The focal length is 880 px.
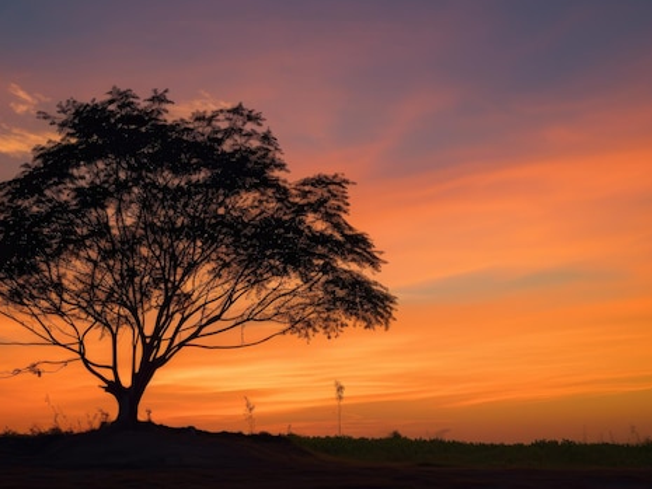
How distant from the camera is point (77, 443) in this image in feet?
104

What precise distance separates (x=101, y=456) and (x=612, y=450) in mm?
18994

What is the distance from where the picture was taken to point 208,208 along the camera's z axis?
3608cm

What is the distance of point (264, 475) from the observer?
22.7 m

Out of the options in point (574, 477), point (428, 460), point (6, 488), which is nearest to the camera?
point (6, 488)

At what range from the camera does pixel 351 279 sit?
38353mm

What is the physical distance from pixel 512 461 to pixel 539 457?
1771 mm

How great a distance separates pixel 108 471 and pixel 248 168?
616 inches

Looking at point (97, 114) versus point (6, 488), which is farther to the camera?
point (97, 114)

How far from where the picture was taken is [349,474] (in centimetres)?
2325

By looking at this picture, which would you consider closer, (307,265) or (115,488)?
(115,488)

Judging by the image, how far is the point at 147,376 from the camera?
118ft

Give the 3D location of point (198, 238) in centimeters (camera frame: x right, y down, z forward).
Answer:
(-521, -23, 3585)

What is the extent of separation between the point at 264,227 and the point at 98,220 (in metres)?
6.79

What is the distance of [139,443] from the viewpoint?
30.0m

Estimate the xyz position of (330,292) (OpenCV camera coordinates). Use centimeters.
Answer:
(17, 206, 3831)

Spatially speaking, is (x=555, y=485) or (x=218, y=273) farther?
(x=218, y=273)

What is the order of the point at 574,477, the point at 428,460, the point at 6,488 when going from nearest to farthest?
the point at 6,488, the point at 574,477, the point at 428,460

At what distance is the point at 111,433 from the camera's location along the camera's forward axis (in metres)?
32.1

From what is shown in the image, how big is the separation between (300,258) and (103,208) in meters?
8.38

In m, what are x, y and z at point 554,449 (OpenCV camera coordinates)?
(8.79, 7.89, 34.55)

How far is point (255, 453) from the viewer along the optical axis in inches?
1181

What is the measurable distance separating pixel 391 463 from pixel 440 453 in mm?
4616
